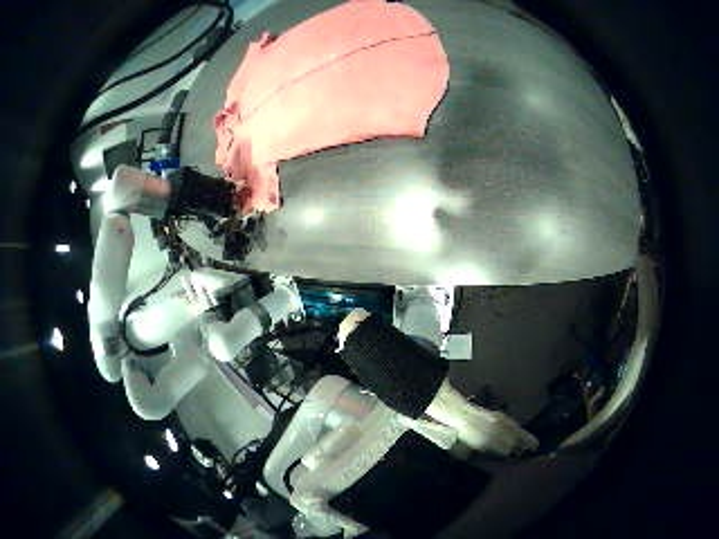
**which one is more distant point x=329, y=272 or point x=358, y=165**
Point x=329, y=272 is the more distant one.

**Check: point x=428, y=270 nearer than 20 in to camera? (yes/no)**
Yes.

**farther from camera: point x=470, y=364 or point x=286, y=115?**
It's point x=470, y=364.

